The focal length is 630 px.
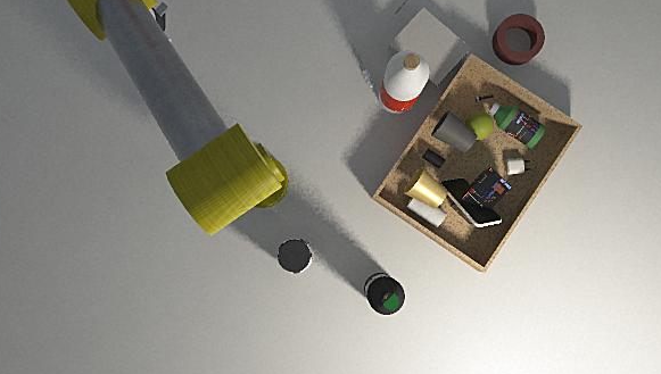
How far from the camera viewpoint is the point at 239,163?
0.710 m

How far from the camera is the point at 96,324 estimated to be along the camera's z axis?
1.491 m

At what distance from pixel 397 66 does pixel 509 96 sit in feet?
1.294

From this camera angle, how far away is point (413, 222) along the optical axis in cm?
142.6

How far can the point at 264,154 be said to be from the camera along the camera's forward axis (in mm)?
1285

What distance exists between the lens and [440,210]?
146.4 cm

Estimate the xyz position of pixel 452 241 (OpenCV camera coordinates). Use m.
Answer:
(0.285, 0.128, 1.493)

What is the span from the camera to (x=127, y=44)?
2.750 feet

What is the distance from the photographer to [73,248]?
150.6cm

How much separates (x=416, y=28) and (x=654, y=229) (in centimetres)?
72.6

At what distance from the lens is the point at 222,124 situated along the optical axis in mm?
776

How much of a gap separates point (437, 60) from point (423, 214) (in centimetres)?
36.2

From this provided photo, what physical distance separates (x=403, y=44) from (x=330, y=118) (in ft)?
0.801

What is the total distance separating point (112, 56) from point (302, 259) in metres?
0.696

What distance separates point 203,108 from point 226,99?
771mm

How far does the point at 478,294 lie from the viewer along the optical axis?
1485 mm

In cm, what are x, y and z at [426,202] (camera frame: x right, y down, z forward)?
(21.3, 3.5, 142.0)

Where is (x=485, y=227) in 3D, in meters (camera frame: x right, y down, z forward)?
(0.363, 0.096, 1.495)
